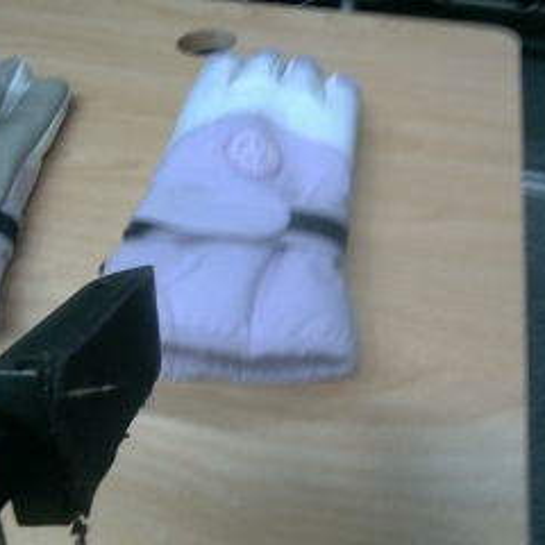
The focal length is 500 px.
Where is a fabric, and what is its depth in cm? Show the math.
Location: (239, 228)
Edges: (135, 215), (346, 217)
Size in the image = √((346 - 135)² + (217 - 215)²) = 211 px
Actual size ≈ 9.3 cm
Distance = focal length · actual size / size in the image = 500 · 9.3 / 211 = 22.0 cm
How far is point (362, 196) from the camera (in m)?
0.280
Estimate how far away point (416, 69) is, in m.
0.377
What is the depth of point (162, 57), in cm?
39.1
